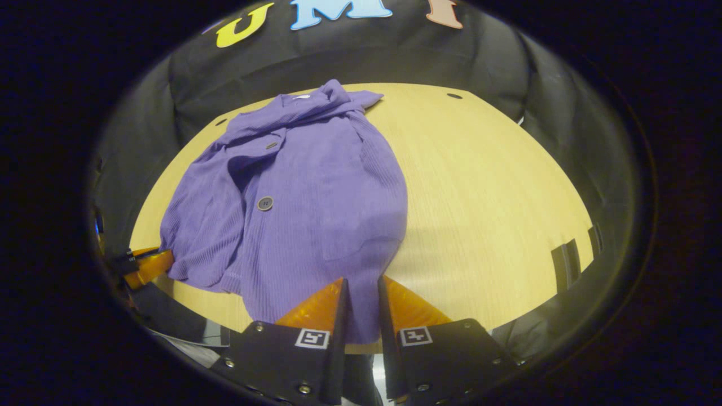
[request] The spot at pixel (x=276, y=313) — depth (m)? Round it. Tell me briefly.
[reply] Roughly 0.11m from the viewpoint.
[request] Estimate the distance between the camera and the spot at pixel (x=371, y=320). Report lengths in m. Round it. Tell me briefly.
[reply] 0.11m from the camera.
[request] What's the camera depth reading for the spot at pixel (x=366, y=268) (m)? Round it. Tell me briefly.
[reply] The spot at pixel (x=366, y=268) sits about 0.14m away.
[request] What's the length of the vector from the spot at pixel (x=371, y=320) to the spot at pixel (x=455, y=258) (m)? Round it. Tell me briefly.
[reply] Roughly 0.09m.
